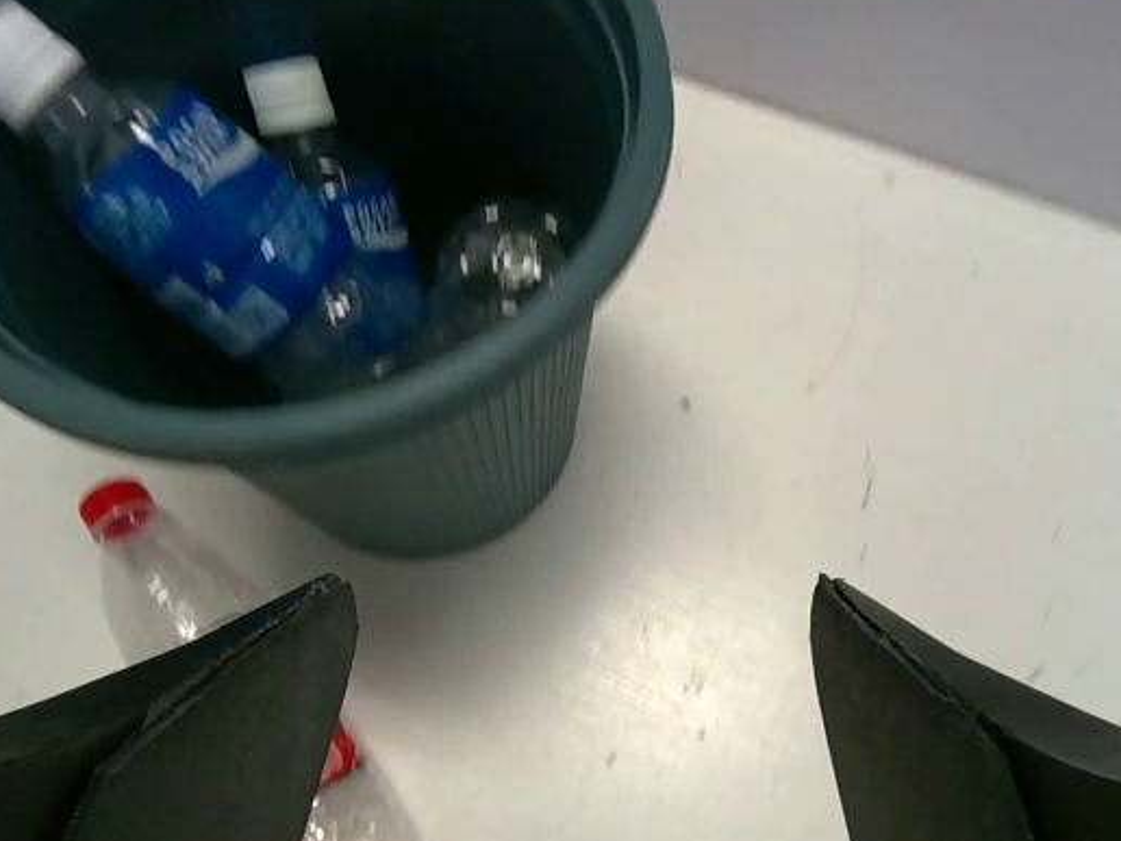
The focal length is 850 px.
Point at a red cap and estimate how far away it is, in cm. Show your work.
Location: (118, 507)
Opposite edges: (106, 483), (127, 534)
Size in pixels = √((127 - 106)² + (534 - 483)²) = 55 px
Real size ≈ 2.6 cm
Depth = focal length × real size / size in pixels = 850 × 2.6 / 55 = 40.2 cm
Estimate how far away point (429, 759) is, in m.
0.419
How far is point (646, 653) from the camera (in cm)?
43.8
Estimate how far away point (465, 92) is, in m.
0.352
